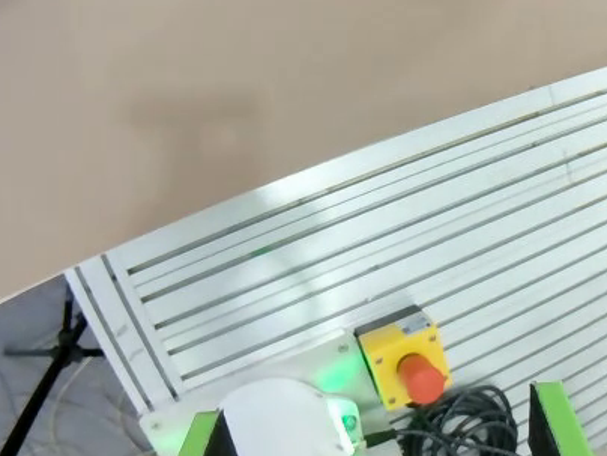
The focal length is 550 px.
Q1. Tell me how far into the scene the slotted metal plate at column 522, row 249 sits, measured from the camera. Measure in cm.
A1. I'd say 56.9 centimetres.

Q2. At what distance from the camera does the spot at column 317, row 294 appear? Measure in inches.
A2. 21.3 inches.

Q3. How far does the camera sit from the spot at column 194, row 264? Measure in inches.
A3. Around 20.4 inches.

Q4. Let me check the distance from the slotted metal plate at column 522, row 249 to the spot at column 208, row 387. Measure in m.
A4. It's about 0.370 metres.

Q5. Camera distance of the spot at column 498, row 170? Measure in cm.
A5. I'd estimate 54.3 centimetres.

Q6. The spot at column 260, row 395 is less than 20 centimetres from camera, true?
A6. no

